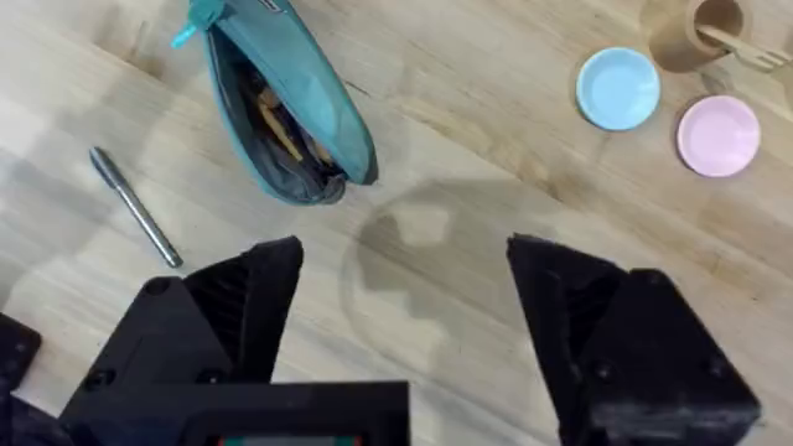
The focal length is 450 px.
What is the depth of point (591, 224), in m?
0.457
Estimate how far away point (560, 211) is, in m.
0.456
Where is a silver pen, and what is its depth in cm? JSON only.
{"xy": [100, 160], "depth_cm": 44.7}
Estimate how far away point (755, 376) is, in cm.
46.4
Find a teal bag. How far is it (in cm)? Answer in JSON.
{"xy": [301, 161], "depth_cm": 42.5}
